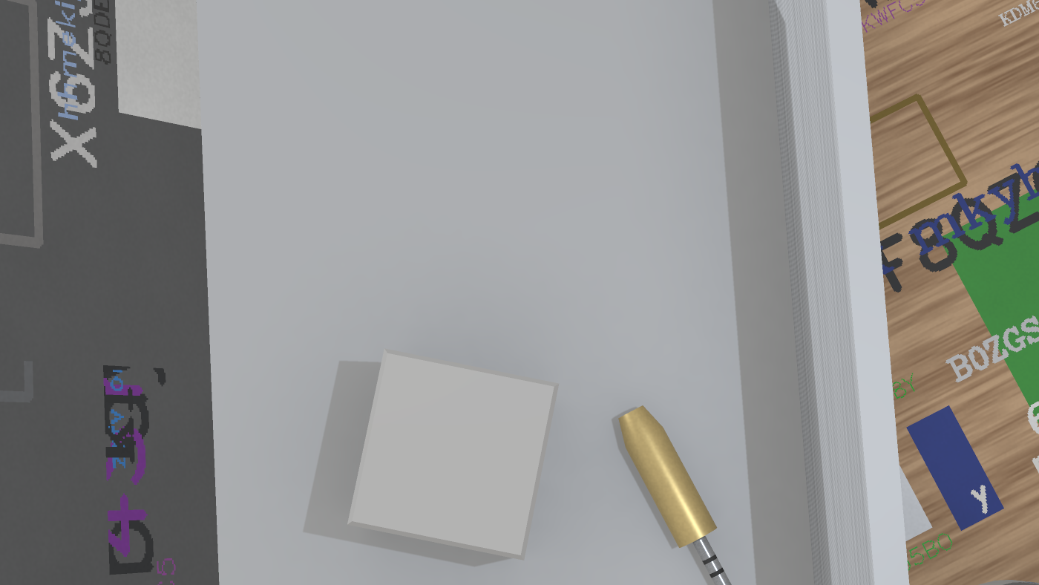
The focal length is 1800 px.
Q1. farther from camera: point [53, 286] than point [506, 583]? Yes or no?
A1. No.

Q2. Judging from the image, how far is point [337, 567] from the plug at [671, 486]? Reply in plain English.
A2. That's roughly 8.3 centimeters.

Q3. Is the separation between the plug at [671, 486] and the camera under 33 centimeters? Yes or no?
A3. No.

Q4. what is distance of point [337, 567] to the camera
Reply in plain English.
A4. The depth is 43.3 centimeters.

